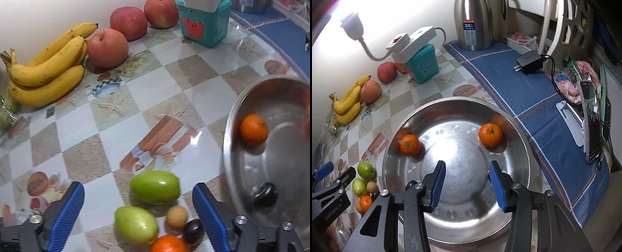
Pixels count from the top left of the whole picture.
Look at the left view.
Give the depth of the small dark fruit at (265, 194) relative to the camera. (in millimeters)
Its depth is about 151 millimeters.

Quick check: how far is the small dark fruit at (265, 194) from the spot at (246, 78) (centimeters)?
Looks like 17.3 centimeters.

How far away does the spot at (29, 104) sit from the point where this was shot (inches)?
Approximately 10.7 inches.

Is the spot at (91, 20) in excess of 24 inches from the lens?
no

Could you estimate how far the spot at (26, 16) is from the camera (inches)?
The spot at (26, 16) sits about 9.6 inches away.

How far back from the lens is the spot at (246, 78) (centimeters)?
The depth is 24.1 centimeters.

